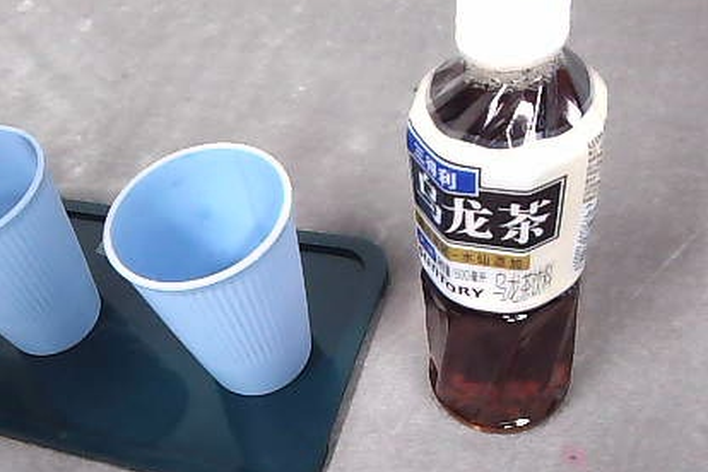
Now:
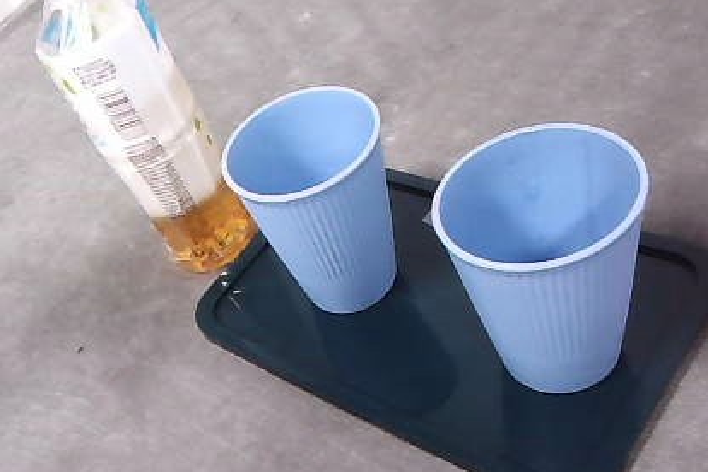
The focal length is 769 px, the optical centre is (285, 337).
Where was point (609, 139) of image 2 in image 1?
[256, 155]
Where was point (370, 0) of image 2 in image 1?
[38, 34]
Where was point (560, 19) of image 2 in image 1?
[221, 43]
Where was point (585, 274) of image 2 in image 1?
[252, 282]
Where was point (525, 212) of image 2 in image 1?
[202, 230]
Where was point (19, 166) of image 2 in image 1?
out of view
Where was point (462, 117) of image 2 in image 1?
[144, 142]
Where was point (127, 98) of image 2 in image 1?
out of view
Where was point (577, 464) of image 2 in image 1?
[289, 456]
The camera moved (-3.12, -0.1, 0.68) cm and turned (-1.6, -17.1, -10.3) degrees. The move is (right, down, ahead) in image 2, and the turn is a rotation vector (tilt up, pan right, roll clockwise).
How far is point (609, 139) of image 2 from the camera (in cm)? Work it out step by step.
In image 1: (256, 155)
Lens distortion: small
Without the rotation = (256, 155) rotated by (1.6, 17.1, 10.3) degrees = (527, 143)
Disparity in x = 527 - 609 = -82 px
Pixels from centre = 527 - 285 = 242 px
Depth = (focal length * move right - pixels from centre * move ahead) / disparity = (769 * (-3.12) - 242 * 0.68) / (-82) = (-2399.28 - 164.56) / (-82) = -2563.84 / (-82) = 31.3 cm
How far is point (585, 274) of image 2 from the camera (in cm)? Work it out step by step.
In image 1: (252, 282)
Lens distortion: small
Without the rotation = (252, 282) rotated by (1.6, 17.1, 10.3) degrees = (498, 274)
Disparity in x = 498 - 585 = -87 px
Pixels from centre = 498 - 285 = 213 px
Depth = (focal length * move right - pixels from centre * move ahead) / disparity = (769 * (-3.12) - 213 * 0.68) / (-87) = (-2399.28 - 144.84) / (-87) = -2544.12 / (-87) = 29.2 cm
